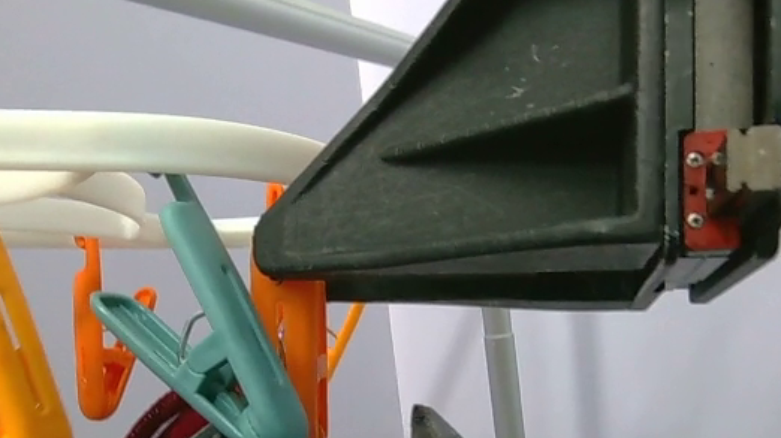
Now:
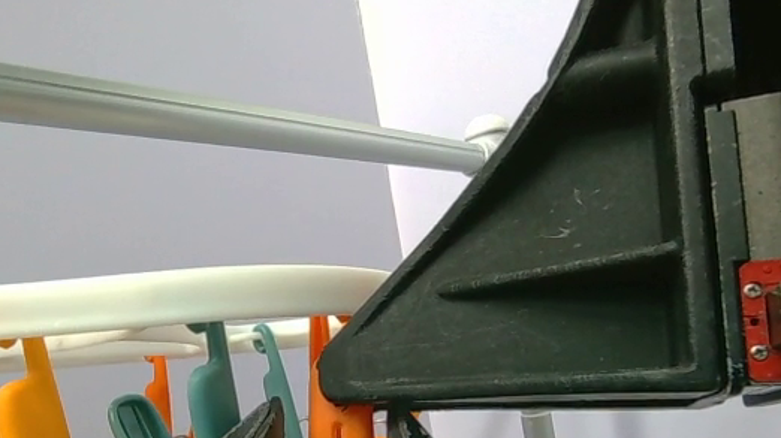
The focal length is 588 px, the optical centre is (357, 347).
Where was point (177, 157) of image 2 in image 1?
[134, 52]
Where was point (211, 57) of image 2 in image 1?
out of view
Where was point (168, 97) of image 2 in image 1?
out of view
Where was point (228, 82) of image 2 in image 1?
out of view
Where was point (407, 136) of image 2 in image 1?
[383, 28]
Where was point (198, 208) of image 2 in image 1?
[157, 110]
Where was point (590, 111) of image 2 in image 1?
out of view
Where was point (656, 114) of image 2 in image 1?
out of view
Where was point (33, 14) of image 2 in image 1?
out of view
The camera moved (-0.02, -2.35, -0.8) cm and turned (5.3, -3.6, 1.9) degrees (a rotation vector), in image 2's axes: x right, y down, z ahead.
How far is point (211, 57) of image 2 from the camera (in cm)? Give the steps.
Match in image 1: out of view, so can't triangulate
Depth ~ 56.3 cm
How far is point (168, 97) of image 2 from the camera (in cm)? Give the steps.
Match in image 1: out of view, so can't triangulate
Depth ~ 24.1 cm
